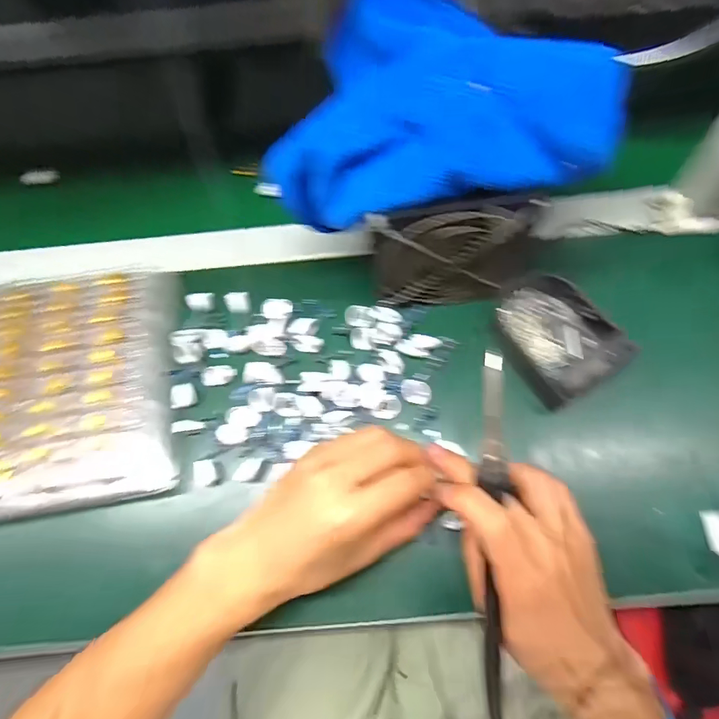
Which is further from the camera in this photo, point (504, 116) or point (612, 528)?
point (612, 528)

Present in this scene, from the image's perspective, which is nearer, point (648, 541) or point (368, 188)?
point (368, 188)

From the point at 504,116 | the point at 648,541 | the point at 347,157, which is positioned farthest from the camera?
the point at 648,541

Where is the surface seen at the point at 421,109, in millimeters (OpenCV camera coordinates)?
(35, -142, 236)

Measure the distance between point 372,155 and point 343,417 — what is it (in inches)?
7.43

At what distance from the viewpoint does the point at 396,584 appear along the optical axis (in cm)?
30.8

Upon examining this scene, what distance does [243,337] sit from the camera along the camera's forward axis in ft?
1.22

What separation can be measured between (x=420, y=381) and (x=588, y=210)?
225 mm

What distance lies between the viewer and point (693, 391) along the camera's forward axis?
15.70 inches

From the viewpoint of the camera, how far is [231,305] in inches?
15.16

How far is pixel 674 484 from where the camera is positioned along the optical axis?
1.334 ft

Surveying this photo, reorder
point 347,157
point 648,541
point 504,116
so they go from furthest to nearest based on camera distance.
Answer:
point 648,541
point 347,157
point 504,116

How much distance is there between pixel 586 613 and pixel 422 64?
1.083ft

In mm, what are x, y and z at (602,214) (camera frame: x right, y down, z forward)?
(223, -134, 375)

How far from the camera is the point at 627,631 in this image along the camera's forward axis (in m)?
0.50

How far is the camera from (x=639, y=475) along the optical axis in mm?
433

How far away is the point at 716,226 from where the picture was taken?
0.36 meters

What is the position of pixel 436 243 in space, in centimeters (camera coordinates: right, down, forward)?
(5.3, -8.0, 28.9)

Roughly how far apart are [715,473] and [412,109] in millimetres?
412

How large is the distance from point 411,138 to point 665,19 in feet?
1.45

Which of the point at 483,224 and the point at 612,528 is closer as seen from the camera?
the point at 483,224

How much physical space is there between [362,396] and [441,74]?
222 millimetres

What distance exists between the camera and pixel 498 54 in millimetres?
223
